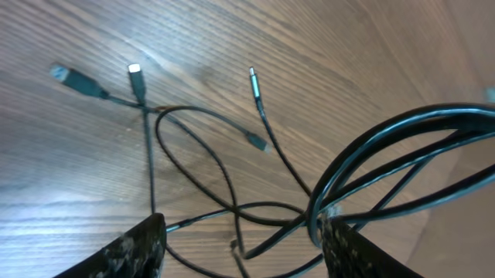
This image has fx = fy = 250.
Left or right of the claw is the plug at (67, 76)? Left
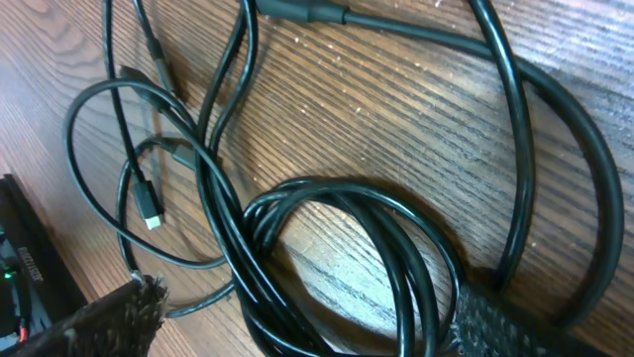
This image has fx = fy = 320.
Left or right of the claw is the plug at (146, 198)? Left
